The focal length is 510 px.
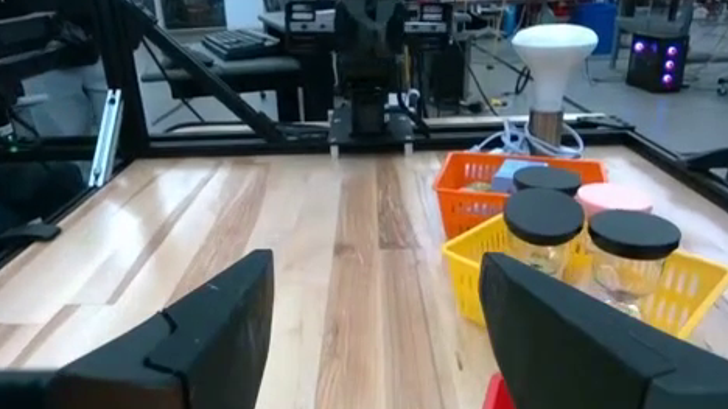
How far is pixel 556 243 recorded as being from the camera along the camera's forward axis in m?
0.301

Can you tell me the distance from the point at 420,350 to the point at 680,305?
176mm

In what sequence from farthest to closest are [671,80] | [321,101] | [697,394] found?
[671,80], [321,101], [697,394]

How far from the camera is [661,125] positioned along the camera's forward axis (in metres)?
3.263

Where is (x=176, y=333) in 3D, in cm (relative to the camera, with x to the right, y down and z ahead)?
(-2.5, 1.7, 6.7)

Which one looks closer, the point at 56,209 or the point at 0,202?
the point at 56,209

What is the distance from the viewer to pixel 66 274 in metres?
0.451

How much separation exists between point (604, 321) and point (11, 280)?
1.694 feet

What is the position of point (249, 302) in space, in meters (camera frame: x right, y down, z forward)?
(-0.019, 0.016, 0.083)

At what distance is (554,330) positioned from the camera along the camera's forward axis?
80mm

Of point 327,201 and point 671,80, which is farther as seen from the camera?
point 671,80

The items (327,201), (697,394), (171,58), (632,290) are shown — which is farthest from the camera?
(171,58)

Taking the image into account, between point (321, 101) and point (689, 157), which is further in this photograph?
point (321, 101)

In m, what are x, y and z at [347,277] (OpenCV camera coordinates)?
(-0.015, 0.063, 0.443)

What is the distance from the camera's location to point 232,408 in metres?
0.078

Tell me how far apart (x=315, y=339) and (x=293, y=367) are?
30mm

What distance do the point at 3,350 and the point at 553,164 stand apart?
51.6cm

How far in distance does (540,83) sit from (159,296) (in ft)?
1.587

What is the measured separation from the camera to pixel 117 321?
0.388m

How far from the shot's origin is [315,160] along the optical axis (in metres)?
0.719

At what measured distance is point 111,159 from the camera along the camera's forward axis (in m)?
0.681

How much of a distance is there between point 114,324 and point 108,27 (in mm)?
475

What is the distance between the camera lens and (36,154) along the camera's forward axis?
749 mm
